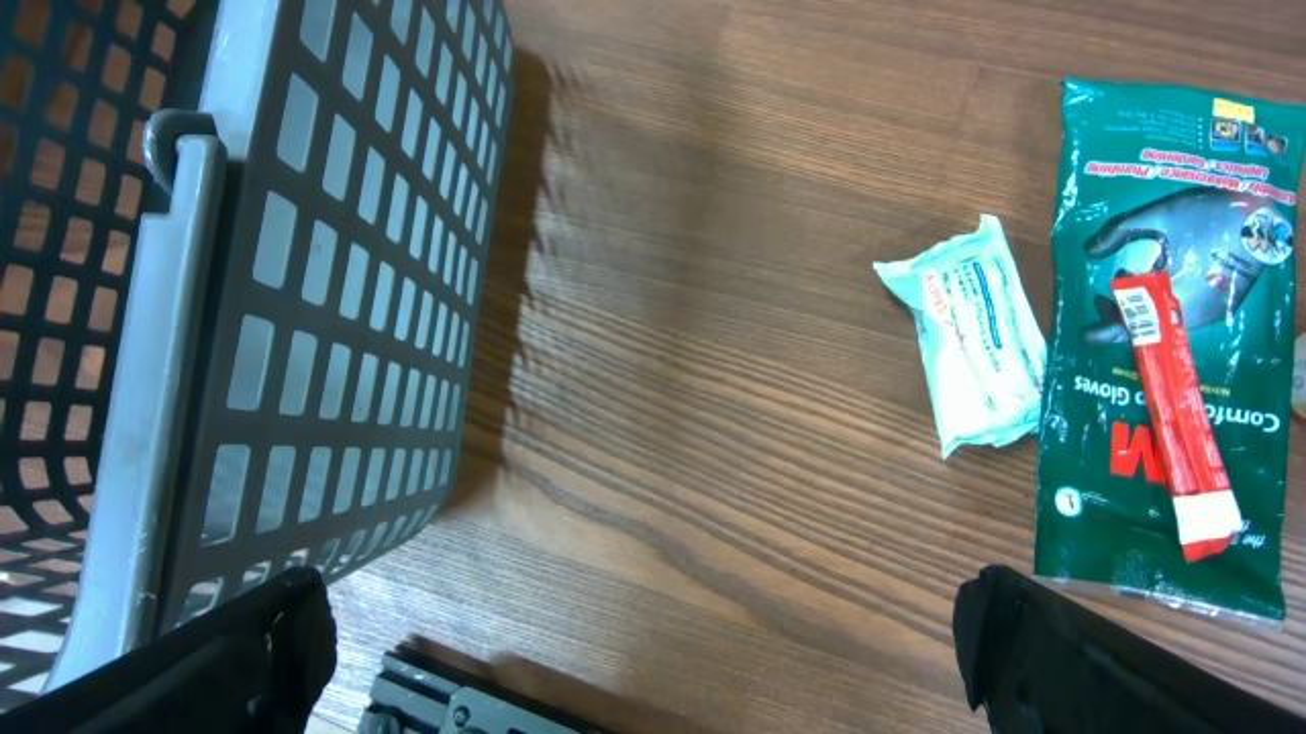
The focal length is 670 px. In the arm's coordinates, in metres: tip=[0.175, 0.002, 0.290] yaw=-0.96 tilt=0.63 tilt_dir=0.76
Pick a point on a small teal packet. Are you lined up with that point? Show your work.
Small teal packet: pixel (960, 288)
Spot straight below the gripper: (706, 508)
Error right in the picture ~ 0.140 m
Error up in the picture ~ 0.122 m
Picture right, in the arm's axes = (cos(yaw), sin(yaw)) = (cos(-0.96), sin(-0.96)) = (0.574, -0.819)
Picture up, in the arm's axes = (-sin(yaw), cos(yaw)) = (0.819, 0.574)
Move = error right * picture right + error up * picture up = 0.140 * (0.574, -0.819) + 0.122 * (0.819, 0.574) = (0.180, -0.045) m
Target = tip + move = (0.175, 0.002) + (0.180, -0.045) = (0.355, -0.043) m
Distance to move = sqrt(0.180**2 + (-0.045)**2) = 0.186 m
Lined up (within 0.02 m)? 0.186 >= 0.02, so no
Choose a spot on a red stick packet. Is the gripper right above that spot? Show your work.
Red stick packet: pixel (1209, 516)
Spot straight below the gripper: (706, 508)
Error right in the picture ~ 0.264 m
Error up in the picture ~ 0.000 m
Picture right, in the arm's axes = (cos(yaw), sin(yaw)) = (cos(-0.96), sin(-0.96)) = (0.574, -0.819)
Picture up, in the arm's axes = (-sin(yaw), cos(yaw)) = (0.819, 0.574)
Move = error right * picture right + error up * picture up = 0.264 * (0.574, -0.819) + 0.000 * (0.819, 0.574) = (0.152, -0.216) m
Target = tip + move = (0.175, 0.002) + (0.152, -0.216) = (0.327, -0.214) m
Distance to move = sqrt(0.152**2 + (-0.216)**2) = 0.264 m
Lined up (within 0.02 m)? 0.264 >= 0.02, so no
